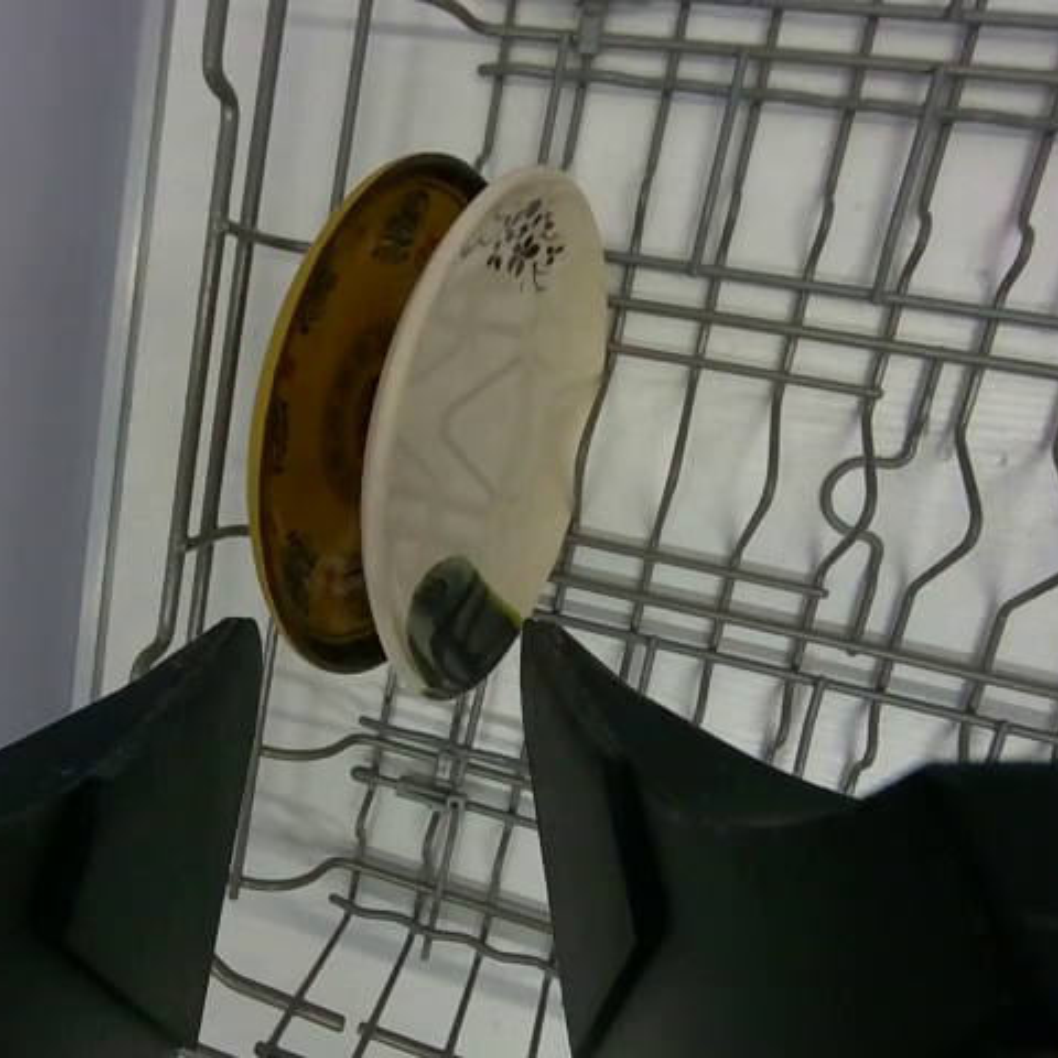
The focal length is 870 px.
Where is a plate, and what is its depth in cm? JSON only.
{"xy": [466, 428], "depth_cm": 21.2}
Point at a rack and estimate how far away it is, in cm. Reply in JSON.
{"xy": [843, 527], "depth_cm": 29.2}
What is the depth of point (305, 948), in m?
0.379
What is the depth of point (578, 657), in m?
0.121
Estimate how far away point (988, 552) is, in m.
0.282
